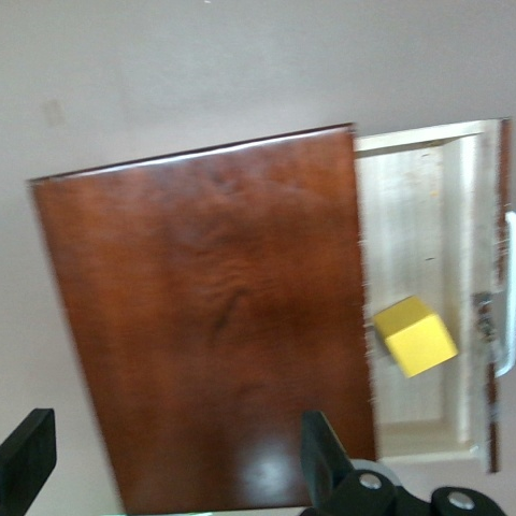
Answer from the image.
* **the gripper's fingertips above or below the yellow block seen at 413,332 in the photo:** Below.
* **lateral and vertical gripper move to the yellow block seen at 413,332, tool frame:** 20.1 cm to the right, 2.1 cm down.
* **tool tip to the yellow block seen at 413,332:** 29.5 cm.
